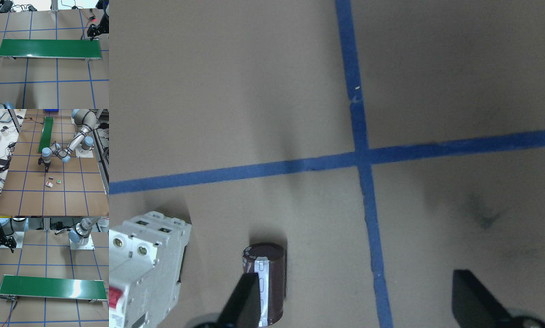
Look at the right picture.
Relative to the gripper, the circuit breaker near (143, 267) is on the left.
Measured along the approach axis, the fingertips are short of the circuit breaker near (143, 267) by 5 centimetres.
